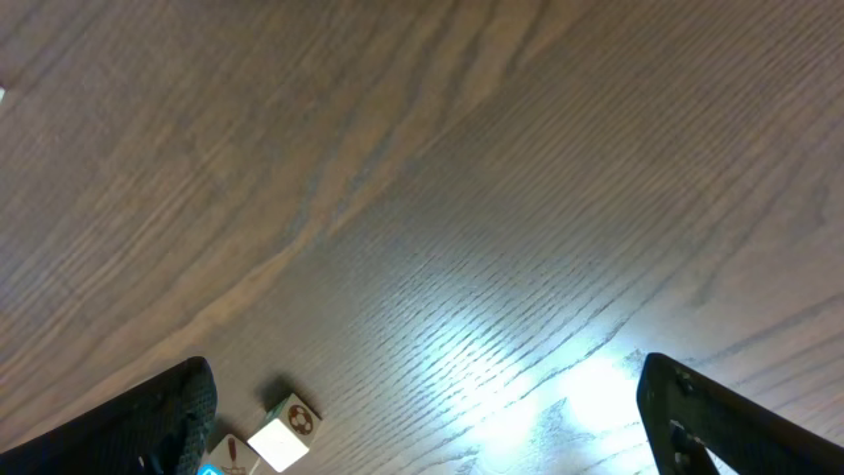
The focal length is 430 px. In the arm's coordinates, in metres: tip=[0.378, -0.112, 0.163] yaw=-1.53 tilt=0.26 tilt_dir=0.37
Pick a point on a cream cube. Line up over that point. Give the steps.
Cream cube: at (282, 440)
Going straight down, the gripper lands at: (443, 240)
Gap right in the picture ≈ -0.101 m
Gap up in the picture ≈ -0.128 m
Picture right, in the arm's axes = (cos(yaw), sin(yaw)) = (cos(-1.53), sin(-1.53)) = (0.041, -0.999)
Picture up, in the arm's axes = (-sin(yaw), cos(yaw)) = (0.999, 0.041)
Move = gap right × picture right + gap up × picture up = -0.101 × (0.041, -0.999) + (-0.128) × (0.999, 0.041) = (-0.132, 0.096) m
Goal = tip + move = (0.378, -0.112) + (-0.132, 0.096) = (0.246, -0.016) m
Length of the move = √((-0.132)² + 0.096²) = 0.163 m
Lined up already (within 0.02 m)? 0.163 ≥ 0.02, so no
